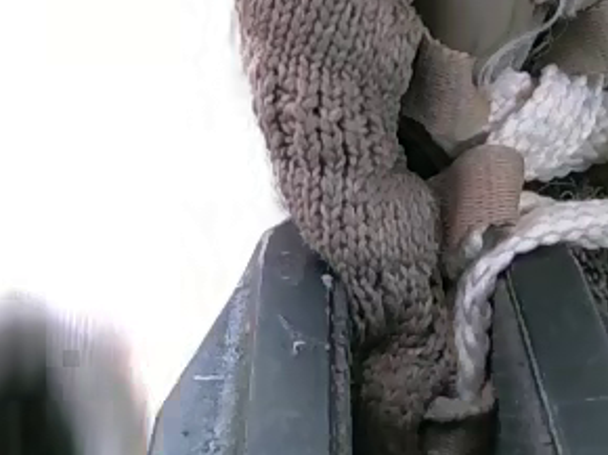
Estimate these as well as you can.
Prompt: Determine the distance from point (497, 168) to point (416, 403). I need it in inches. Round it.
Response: 1

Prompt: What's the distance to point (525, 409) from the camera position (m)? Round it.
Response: 0.07

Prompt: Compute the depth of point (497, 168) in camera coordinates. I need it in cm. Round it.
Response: 8

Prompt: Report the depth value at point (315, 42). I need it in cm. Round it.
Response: 7

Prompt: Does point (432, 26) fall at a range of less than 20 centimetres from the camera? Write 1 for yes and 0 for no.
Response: 1

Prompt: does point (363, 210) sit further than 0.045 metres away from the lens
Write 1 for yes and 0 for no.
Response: 1

